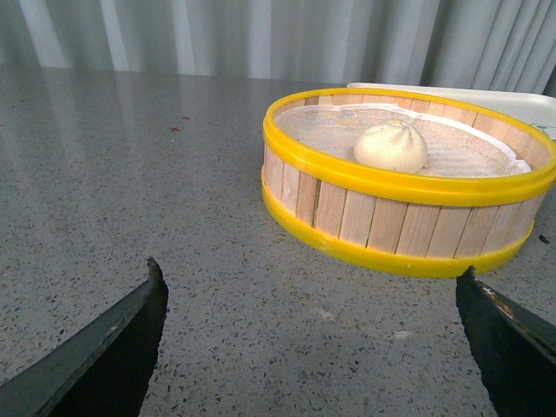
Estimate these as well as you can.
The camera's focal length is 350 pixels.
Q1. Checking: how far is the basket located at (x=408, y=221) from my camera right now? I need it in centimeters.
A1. Maybe 19.9 cm.

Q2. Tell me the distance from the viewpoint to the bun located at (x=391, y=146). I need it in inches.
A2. Approximately 10.4 in.

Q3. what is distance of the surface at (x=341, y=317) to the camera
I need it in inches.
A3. It's about 7.3 in away.

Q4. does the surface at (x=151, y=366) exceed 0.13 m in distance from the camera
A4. No

